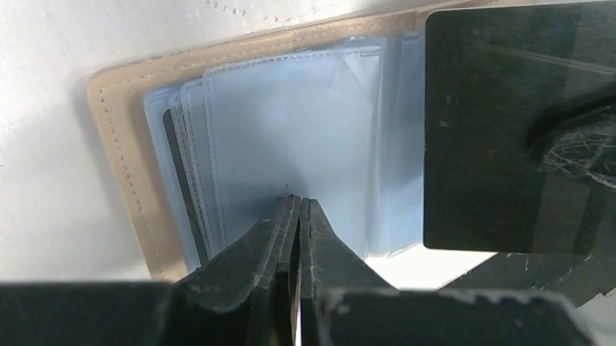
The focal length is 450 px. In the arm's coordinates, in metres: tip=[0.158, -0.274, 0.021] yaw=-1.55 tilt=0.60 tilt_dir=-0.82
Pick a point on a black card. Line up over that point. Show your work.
Black card: at (508, 69)
Where the gripper would land: (286, 184)
Gap right in the image ≈ 0.044 m
Gap up in the image ≈ 0.051 m
Image right, in the arm's axes = (cos(yaw), sin(yaw)) = (cos(-1.55), sin(-1.55)) = (0.021, -1.000)
Image up, in the arm's axes = (-sin(yaw), cos(yaw)) = (1.000, 0.021)
Move = gap right · image right + gap up · image up = 0.044 · (0.021, -1.000) + 0.051 · (1.000, 0.021) = (0.052, -0.043) m
New position = tip + move = (0.158, -0.274) + (0.052, -0.043) = (0.210, -0.317) m
Length of the move = √(0.052² + (-0.043)²) = 0.067 m
Lined up to begin with (within 0.02 m)? 0.067 ≥ 0.02, so no
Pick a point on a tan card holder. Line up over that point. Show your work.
Tan card holder: at (116, 90)
Where the gripper would land: (286, 184)
Gap right in the image ≈ -0.048 m
Gap up in the image ≈ 0.045 m
Image right, in the arm's axes = (cos(yaw), sin(yaw)) = (cos(-1.55), sin(-1.55)) = (0.021, -1.000)
Image up, in the arm's axes = (-sin(yaw), cos(yaw)) = (1.000, 0.021)
Move = gap right · image right + gap up · image up = -0.048 · (0.021, -1.000) + 0.045 · (1.000, 0.021) = (0.044, 0.049) m
New position = tip + move = (0.158, -0.274) + (0.044, 0.049) = (0.202, -0.225) m
Length of the move = √(0.044² + 0.049²) = 0.066 m
Lined up to begin with (within 0.02 m)? 0.066 ≥ 0.02, so no
